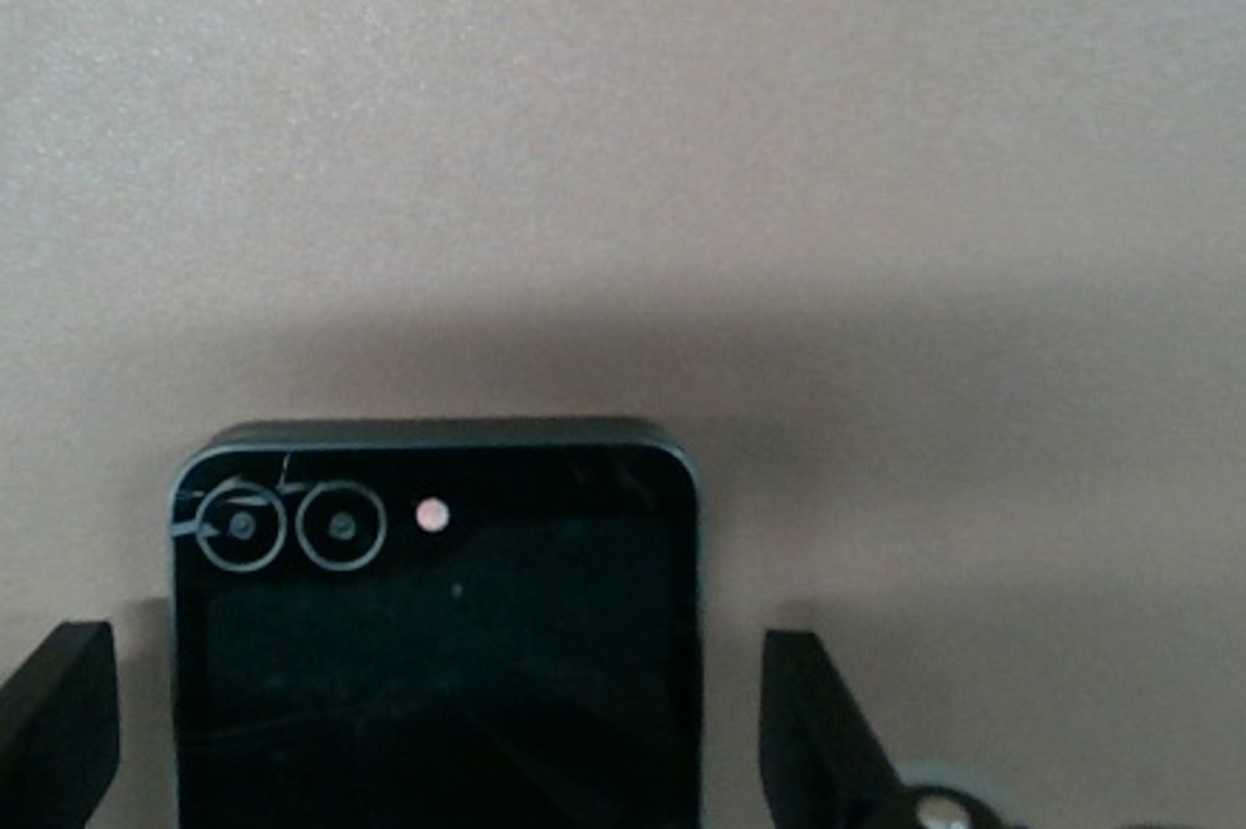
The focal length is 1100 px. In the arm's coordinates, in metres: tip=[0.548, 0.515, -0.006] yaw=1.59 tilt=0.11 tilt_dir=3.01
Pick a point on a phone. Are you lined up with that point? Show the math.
Phone: at (441, 628)
Spot straight below the gripper: (448, 656)
Error right in the image ~ 0.000 m
Error up in the image ~ 0.009 m
Image right, in the arm's axes = (cos(yaw), sin(yaw)) = (cos(1.59), sin(1.59)) = (-0.019, 1.000)
Image up, in the arm's axes = (-sin(yaw), cos(yaw)) = (-1.000, -0.019)
Move = error right * image right + error up * image up = 0.000 * (-0.019, 1.000) + 0.009 * (-1.000, -0.019) = (-0.009, 0.000) m
Goal = tip + move = (0.548, 0.515) + (-0.009, 0.000) = (0.539, 0.515) m
Length of the move = sqrt((-0.009)**2 + 0.000**2) = 0.009 m
Lined up (within 0.02 m)? 0.009 < 0.02, so yes
